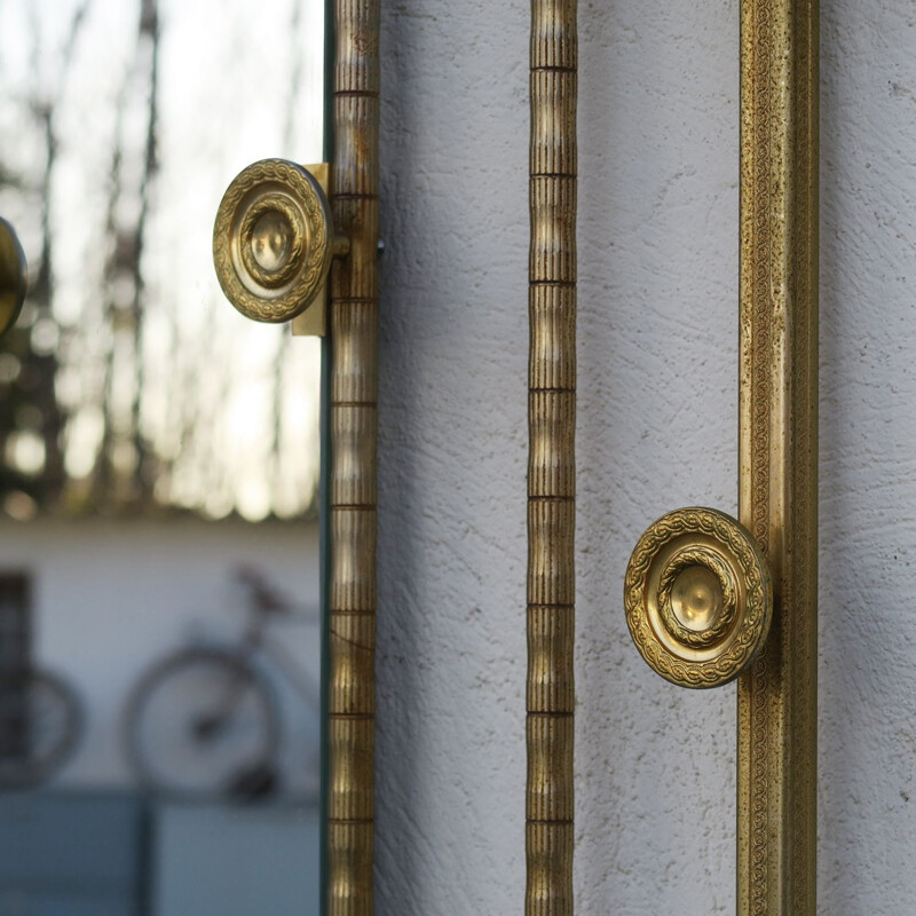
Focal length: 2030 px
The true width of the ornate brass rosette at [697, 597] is 2.8 inches.
